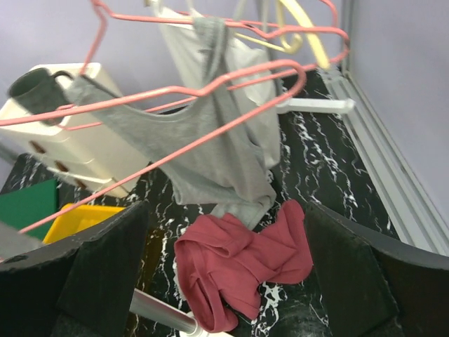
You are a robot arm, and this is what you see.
Along the approach axis, how far is the grey garment at <222, 172> ahead of the jaws (inches)? Return JSON.
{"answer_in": 8.1}
Can you tell how far the red garment at <225, 259> is from the camera (inches)? Return JSON.
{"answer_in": 19.6}
How far should you strafe to line up with the grey garment at <222, 172> (inches)? Return JSON. Positive means left.
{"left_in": 0.2}
